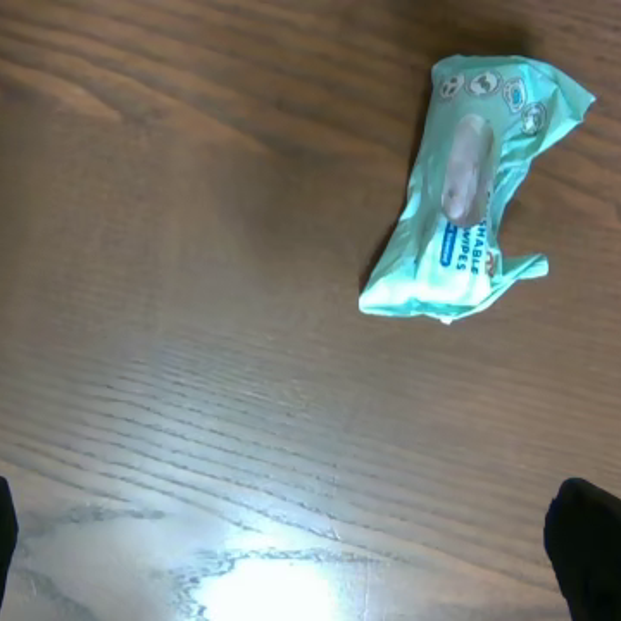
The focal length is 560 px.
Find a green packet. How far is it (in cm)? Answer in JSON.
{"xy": [508, 104], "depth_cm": 22.3}
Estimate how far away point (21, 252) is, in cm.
27.0
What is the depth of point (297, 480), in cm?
27.4
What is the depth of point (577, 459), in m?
0.272
